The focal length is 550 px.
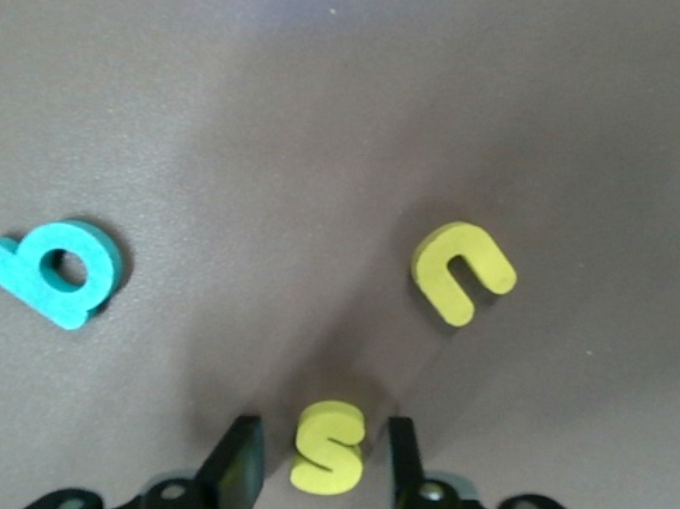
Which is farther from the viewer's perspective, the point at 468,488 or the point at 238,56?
the point at 468,488

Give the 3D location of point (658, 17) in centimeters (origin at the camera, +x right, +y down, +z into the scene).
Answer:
(8.6, -6.4, 14.3)

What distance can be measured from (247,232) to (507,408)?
0.09 m

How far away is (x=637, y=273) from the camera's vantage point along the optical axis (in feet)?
0.51

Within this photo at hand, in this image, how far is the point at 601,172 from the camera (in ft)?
0.49

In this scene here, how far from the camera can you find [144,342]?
152 mm

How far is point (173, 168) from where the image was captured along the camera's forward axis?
0.14 m

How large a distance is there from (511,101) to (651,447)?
114 millimetres

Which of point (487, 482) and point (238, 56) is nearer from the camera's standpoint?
point (238, 56)

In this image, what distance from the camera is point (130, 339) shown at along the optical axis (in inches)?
5.98

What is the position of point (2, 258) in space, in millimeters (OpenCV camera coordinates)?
(-85, 1, 139)

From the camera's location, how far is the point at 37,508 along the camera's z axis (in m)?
0.11

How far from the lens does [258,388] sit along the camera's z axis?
0.510ft

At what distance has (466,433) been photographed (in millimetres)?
160

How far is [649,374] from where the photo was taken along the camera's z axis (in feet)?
0.52

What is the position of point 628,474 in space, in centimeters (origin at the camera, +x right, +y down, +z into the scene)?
(9.0, 6.9, 16.5)

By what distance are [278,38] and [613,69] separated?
0.09m

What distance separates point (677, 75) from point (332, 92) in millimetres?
96

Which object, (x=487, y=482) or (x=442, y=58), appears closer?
(x=442, y=58)

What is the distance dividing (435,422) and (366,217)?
0.210ft
